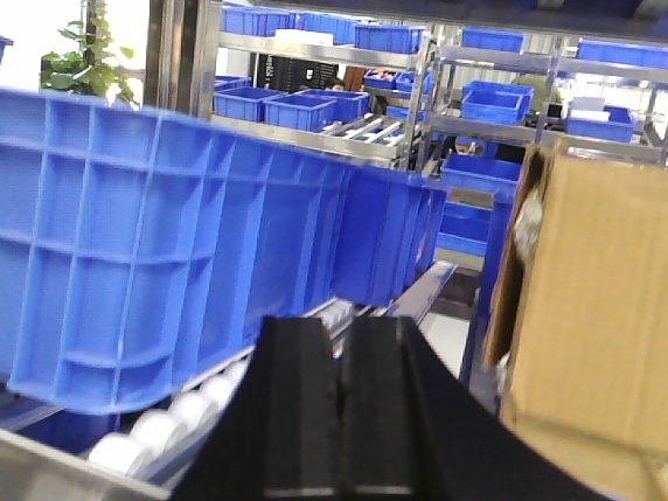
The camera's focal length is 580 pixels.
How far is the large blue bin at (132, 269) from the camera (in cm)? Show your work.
Actual size: about 15.6 cm
Edge pixels: (106, 412), (161, 111)
Size in pixels = sqrt((161 - 106)^2 + (412 - 111)^2) = 306 px
Depth = focal length * actual size / size in pixels = 580 * 15.6 / 306 = 29.6 cm
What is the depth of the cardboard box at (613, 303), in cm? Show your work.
Actual size: about 15.5 cm
Edge pixels: (592, 436), (635, 165)
Size in pixels = sqrt((635 - 592)^2 + (436 - 165)^2) = 274 px
Depth = focal length * actual size / size in pixels = 580 * 15.5 / 274 = 32.8 cm
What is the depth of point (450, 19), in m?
1.011
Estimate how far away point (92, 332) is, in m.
0.305
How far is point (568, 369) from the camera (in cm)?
33.6
